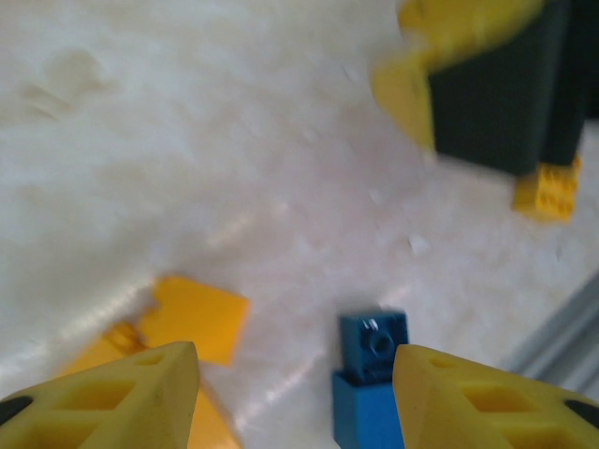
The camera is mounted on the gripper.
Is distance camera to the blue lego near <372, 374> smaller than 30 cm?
Yes.
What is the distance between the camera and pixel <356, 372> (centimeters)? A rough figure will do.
Roughly 20 cm.
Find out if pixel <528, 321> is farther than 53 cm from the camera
No.
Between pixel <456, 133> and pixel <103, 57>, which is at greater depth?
Pixel <103, 57>.
